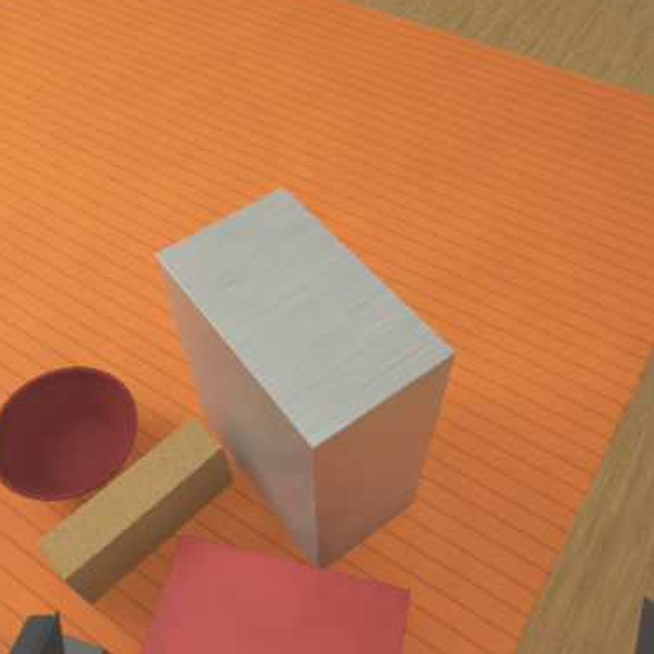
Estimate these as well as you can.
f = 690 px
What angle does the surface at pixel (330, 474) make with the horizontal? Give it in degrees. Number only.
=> 90
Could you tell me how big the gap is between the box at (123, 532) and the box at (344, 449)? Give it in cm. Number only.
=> 1.0
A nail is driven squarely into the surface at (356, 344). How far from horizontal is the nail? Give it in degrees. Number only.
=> 90
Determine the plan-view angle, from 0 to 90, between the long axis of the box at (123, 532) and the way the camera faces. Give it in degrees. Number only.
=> 45
